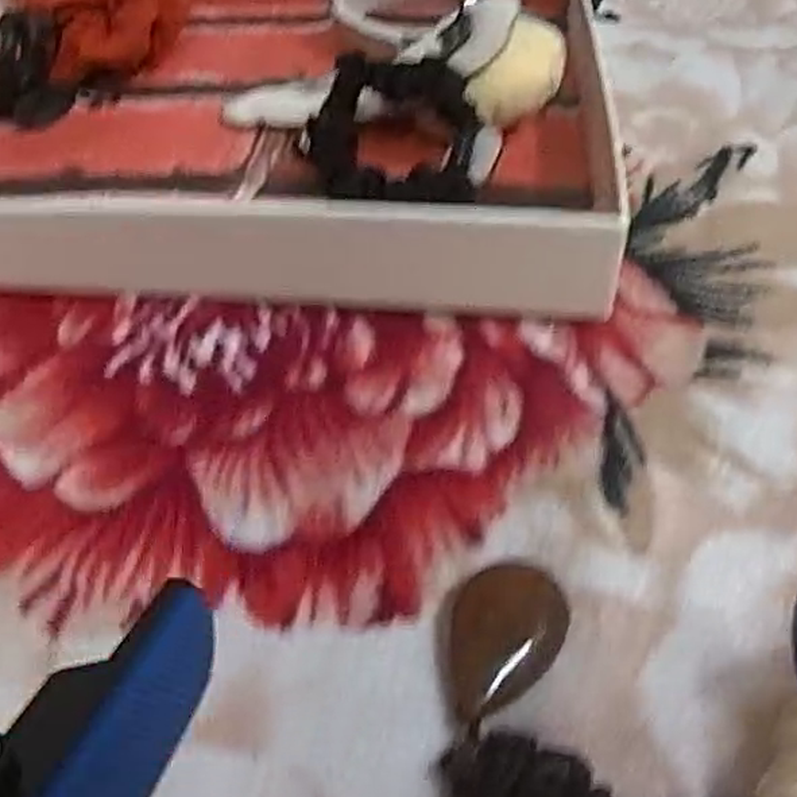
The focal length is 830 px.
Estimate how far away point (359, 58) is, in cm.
27.1
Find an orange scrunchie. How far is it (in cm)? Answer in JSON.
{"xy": [117, 23], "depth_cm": 32.2}
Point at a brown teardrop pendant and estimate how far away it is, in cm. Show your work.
Pixel: (507, 619)
Edges: (444, 673), (562, 591)
Size in the image = sqrt((562 - 444)^2 + (673 - 591)^2) = 144 px
True size ≈ 3.1 cm
Depth = focal length * true size / size in the image = 830 * 3.1 / 144 = 17.9 cm
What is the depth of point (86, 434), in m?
0.200
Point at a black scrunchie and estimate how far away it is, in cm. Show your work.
Pixel: (432, 89)
Edges: (312, 121), (476, 138)
Size in the image = sqrt((476 - 312)^2 + (138 - 121)^2) = 165 px
True size ≈ 5.5 cm
Depth = focal length * true size / size in the image = 830 * 5.5 / 165 = 27.7 cm
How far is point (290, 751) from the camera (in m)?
0.148
